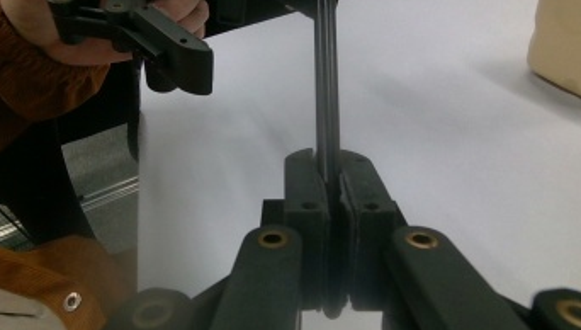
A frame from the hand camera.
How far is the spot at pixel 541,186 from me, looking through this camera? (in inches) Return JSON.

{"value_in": 8.5}

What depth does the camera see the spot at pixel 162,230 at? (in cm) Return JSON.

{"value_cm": 25.0}

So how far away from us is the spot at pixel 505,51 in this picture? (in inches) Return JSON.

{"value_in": 13.2}

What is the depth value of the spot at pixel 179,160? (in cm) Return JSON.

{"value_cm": 30.7}

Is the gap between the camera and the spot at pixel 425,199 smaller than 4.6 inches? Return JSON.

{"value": false}

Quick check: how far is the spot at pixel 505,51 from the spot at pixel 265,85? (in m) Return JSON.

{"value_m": 0.227}

